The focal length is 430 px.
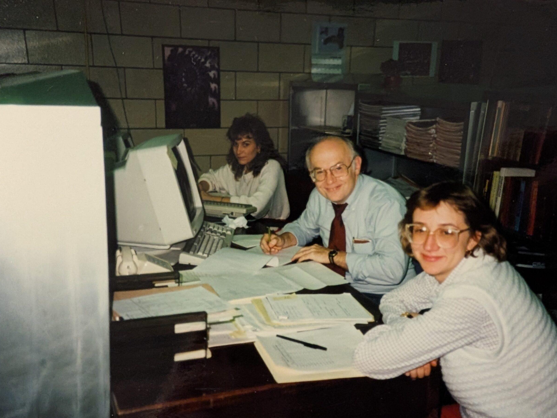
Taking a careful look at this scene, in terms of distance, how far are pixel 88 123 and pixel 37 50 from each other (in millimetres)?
2860

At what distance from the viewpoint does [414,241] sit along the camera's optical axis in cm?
122

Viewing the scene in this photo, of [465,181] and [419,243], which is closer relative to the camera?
[419,243]

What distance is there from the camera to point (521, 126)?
1968mm

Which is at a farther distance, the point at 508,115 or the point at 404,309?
the point at 508,115

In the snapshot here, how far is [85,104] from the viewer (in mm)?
682

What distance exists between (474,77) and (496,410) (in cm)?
292

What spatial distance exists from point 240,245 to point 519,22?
3284mm

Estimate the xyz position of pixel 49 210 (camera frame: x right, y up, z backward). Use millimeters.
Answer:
(-359, -2, -679)

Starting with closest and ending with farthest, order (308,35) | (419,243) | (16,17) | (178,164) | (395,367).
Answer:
(395,367), (419,243), (178,164), (16,17), (308,35)

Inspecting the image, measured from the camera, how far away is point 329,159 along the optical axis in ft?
6.11

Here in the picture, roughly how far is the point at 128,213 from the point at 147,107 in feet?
5.84

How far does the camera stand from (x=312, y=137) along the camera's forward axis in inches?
142

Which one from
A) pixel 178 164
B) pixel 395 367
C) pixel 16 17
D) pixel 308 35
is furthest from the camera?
pixel 308 35

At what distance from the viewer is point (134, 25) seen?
10.2 feet

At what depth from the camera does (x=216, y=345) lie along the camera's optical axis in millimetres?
1075

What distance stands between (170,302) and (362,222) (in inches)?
39.9

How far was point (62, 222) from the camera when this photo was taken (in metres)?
0.69

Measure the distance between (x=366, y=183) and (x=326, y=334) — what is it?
98 centimetres

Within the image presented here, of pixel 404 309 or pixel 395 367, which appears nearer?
pixel 395 367

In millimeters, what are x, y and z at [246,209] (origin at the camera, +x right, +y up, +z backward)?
(-176, -3, -2402)

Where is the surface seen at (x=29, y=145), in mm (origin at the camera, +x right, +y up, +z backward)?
(-376, 96, -655)

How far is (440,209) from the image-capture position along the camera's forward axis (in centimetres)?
117
